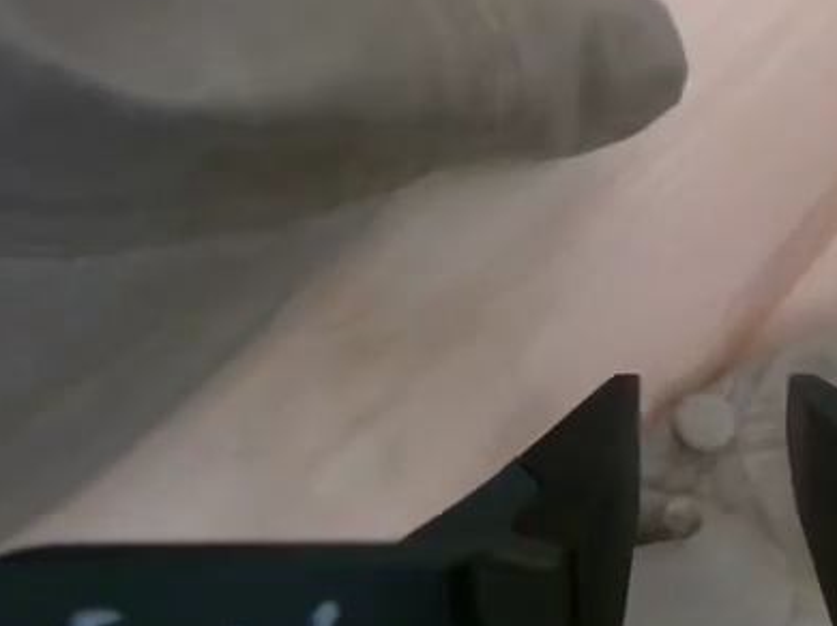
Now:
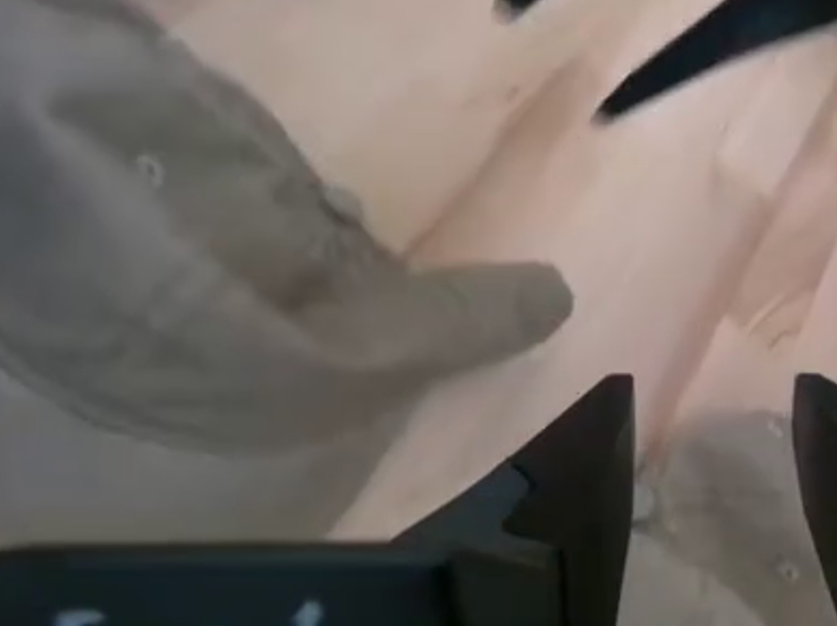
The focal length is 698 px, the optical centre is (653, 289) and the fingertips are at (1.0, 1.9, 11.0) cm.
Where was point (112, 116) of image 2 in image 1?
out of view
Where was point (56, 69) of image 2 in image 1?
out of view
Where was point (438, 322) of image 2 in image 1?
[402, 51]
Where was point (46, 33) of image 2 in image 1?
out of view
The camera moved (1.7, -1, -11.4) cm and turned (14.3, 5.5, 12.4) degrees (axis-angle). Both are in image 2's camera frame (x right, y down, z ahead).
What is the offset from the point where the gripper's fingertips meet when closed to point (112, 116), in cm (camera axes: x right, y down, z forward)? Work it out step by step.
Same point in image 1: out of view, so can't triangulate
Depth by eye ≈ 17.7 cm
Right of the camera ≈ -13.9 cm
Down from the camera ≈ -4.5 cm
Offset = (right, down, depth) - fingertips = (-13.9, -4.5, 17.7) - (1.0, 1.9, 11.0) = (-14.9, -6.4, 6.7) cm
If I closed now, would that point be between the fingertips? no
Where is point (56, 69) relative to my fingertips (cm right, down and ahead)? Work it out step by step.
Same point in image 1: out of view, so can't triangulate
Depth by eye ≈ 16.9 cm
Right of the camera ≈ -14.7 cm
Down from the camera ≈ -5.4 cm
Offset = (right, down, depth) - fingertips = (-14.7, -5.4, 16.9) - (1.0, 1.9, 11.0) = (-15.7, -7.3, 5.9) cm
If I closed now, would that point be between the fingertips? no
